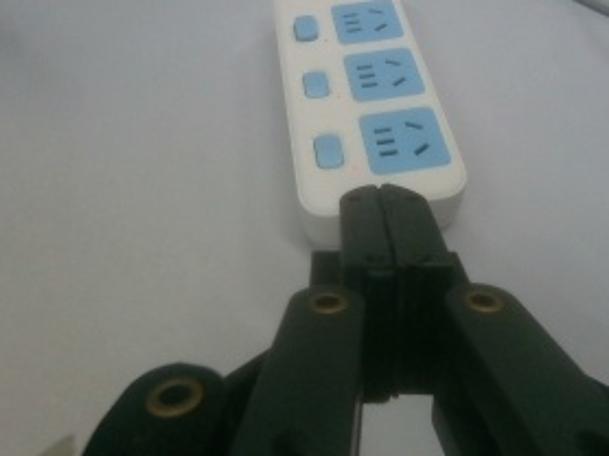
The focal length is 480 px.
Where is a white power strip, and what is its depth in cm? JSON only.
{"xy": [371, 137], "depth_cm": 20.9}
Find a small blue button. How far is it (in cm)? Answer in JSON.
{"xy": [329, 152], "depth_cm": 20.6}
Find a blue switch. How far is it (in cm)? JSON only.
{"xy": [307, 23], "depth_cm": 25.4}
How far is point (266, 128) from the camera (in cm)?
25.4
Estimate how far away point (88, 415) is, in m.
0.178
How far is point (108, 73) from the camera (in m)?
0.283
